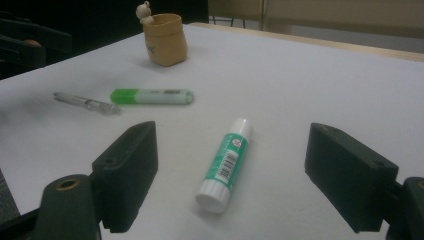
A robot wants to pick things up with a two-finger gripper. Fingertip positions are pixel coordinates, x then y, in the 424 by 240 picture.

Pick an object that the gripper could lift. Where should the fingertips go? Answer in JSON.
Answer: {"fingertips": [[208, 159], [253, 171]]}

